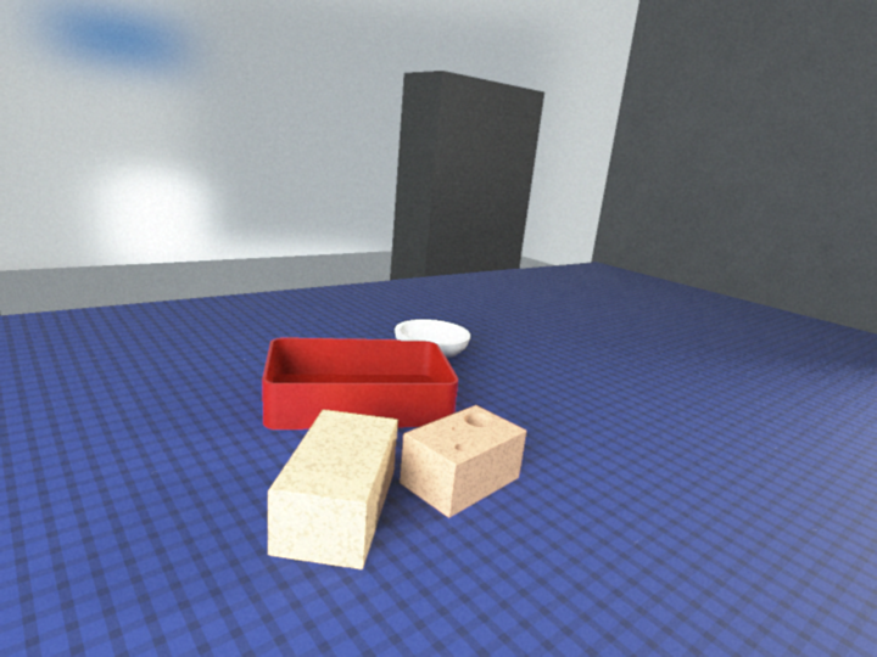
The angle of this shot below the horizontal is 18 degrees.
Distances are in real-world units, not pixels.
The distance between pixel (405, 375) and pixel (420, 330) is 0.099 m.
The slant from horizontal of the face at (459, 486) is 90 degrees.
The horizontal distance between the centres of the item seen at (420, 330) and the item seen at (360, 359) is 0.139 m.
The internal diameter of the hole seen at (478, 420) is 0.021 m.
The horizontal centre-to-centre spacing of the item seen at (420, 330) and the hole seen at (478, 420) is 0.221 m.
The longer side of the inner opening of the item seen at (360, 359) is 0.153 m.
